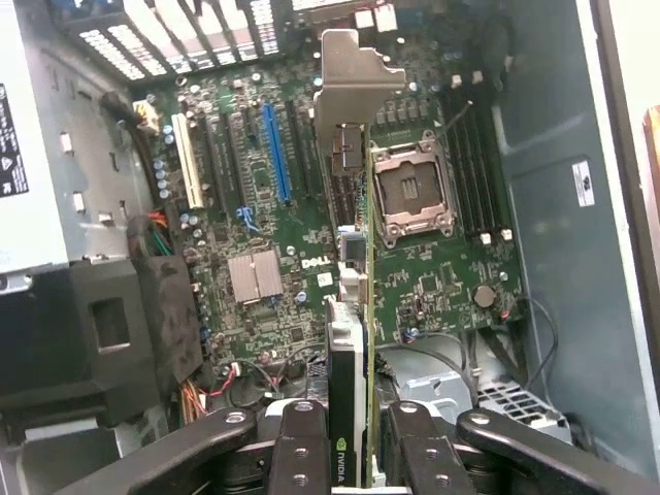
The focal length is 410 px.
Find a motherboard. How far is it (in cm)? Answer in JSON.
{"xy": [258, 206], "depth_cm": 38.1}
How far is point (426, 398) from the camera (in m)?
0.308
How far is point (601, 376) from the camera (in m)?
0.295
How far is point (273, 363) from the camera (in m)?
0.383
